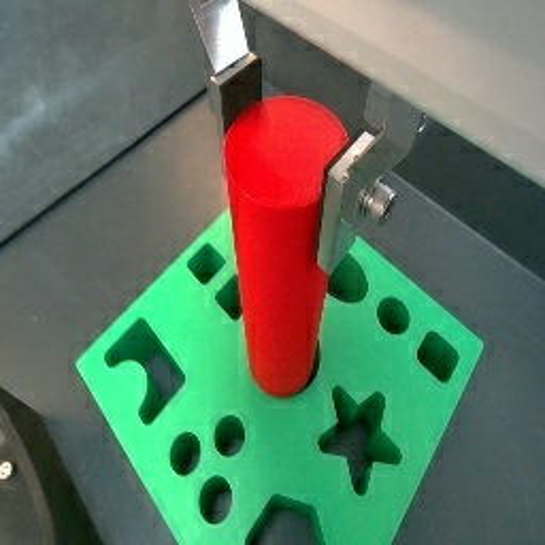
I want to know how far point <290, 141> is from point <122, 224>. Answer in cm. It's about 30.1 cm.
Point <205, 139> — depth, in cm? Estimated at 43.5 cm.
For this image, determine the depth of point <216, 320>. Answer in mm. I'd estimate 269 mm.
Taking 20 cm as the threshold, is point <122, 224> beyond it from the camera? Yes
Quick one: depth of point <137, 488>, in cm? I'd estimate 26.1 cm.
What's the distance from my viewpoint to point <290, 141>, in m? It's about 0.128 m away.
